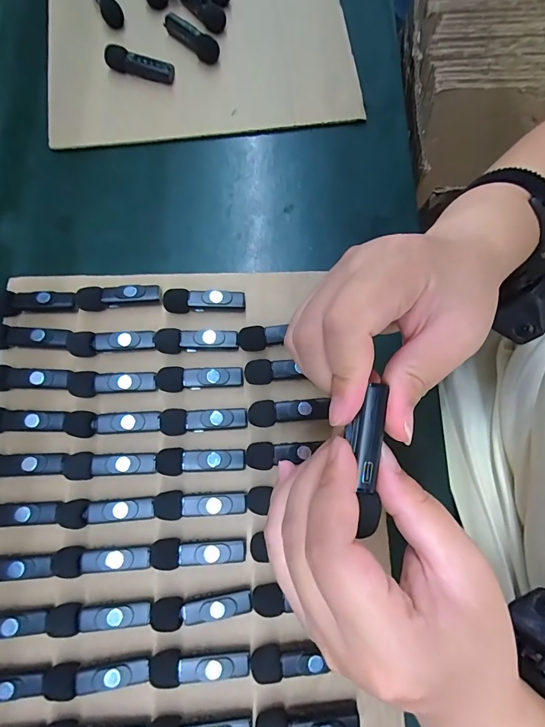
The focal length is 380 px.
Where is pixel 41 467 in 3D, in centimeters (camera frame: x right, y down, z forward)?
(-16.5, 7.5, 27.4)

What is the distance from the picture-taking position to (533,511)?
24.6 centimetres

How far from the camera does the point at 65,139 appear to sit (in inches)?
13.82

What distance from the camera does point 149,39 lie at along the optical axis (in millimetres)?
389

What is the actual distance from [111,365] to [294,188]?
22.4cm

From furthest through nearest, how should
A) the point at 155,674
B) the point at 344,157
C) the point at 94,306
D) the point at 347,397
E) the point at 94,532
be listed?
the point at 344,157, the point at 94,306, the point at 94,532, the point at 155,674, the point at 347,397

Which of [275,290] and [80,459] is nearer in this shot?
[80,459]

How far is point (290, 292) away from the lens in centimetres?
32.6

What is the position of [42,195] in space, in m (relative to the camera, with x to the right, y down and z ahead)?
(-0.205, -0.150, 0.343)

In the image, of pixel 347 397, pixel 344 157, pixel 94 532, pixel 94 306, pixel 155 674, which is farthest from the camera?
pixel 344 157

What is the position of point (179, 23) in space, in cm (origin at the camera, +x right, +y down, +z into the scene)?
(-9.0, -32.8, 37.0)

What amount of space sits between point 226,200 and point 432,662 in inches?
13.55

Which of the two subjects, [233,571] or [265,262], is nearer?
[233,571]

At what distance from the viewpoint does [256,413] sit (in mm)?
290

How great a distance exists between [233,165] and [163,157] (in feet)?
0.21

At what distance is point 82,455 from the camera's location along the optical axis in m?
0.28

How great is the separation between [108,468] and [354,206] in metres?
0.30

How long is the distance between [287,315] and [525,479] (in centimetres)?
20.7

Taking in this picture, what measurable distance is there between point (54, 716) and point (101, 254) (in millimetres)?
331

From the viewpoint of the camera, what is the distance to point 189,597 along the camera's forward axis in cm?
26.4

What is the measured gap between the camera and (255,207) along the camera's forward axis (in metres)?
0.35

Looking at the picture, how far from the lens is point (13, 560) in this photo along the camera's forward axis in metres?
0.26

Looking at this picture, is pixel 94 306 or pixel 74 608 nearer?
pixel 74 608
